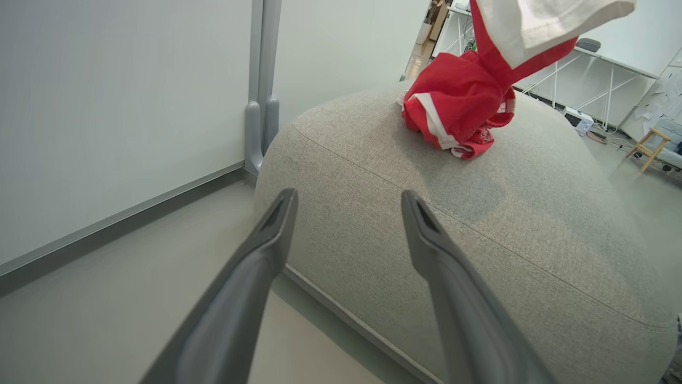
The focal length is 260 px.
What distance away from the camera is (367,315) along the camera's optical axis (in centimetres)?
36.3

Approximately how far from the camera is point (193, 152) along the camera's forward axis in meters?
0.540

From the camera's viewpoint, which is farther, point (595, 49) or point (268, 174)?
point (595, 49)

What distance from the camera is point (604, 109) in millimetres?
2673

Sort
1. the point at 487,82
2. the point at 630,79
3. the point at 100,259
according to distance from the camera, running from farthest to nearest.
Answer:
1. the point at 630,79
2. the point at 100,259
3. the point at 487,82

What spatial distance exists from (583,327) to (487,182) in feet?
0.551

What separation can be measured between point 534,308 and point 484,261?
0.207 feet

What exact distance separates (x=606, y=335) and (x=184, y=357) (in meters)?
0.354

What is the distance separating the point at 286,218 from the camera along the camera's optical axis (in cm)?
8.9

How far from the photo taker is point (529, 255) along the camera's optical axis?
0.260m

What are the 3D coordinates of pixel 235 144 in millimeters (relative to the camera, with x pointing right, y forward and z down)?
(-257, 631, -97)

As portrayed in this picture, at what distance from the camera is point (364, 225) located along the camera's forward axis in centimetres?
31.2

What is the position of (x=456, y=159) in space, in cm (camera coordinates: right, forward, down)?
(14.8, 33.4, -3.1)

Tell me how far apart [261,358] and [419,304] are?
277 millimetres

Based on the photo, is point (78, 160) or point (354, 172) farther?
point (78, 160)

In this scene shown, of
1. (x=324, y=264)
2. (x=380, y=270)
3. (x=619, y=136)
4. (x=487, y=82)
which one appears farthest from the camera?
(x=619, y=136)

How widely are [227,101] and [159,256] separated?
0.341m

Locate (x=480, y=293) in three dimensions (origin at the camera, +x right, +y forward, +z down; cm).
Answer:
(3.5, 6.5, 2.7)

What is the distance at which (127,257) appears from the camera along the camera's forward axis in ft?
1.564

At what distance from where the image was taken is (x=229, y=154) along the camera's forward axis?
2.073 ft

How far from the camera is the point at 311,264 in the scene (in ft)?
1.259

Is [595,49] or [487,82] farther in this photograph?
[595,49]

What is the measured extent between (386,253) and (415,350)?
5.81 inches
